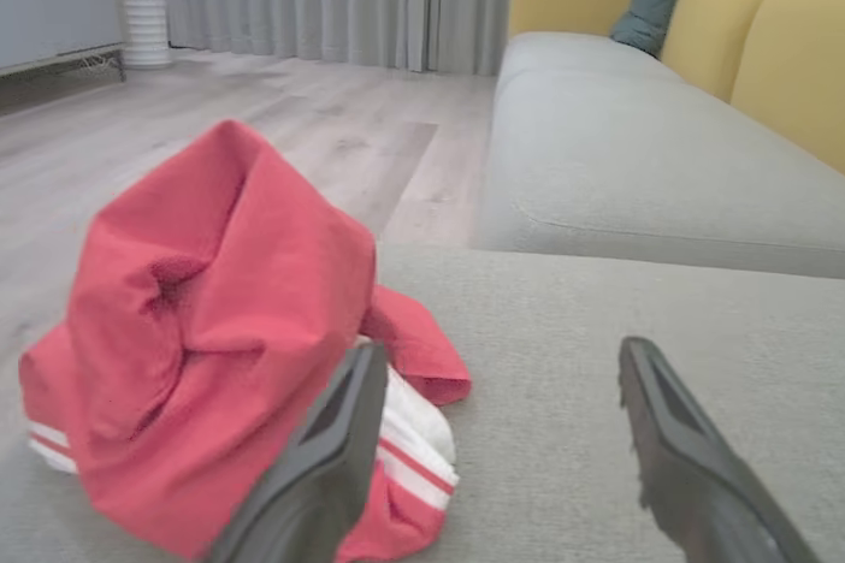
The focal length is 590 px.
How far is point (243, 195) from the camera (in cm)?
25.3
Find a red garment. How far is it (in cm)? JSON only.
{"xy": [224, 303], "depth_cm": 24.2}
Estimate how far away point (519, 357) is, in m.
0.345
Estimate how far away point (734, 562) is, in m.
0.065
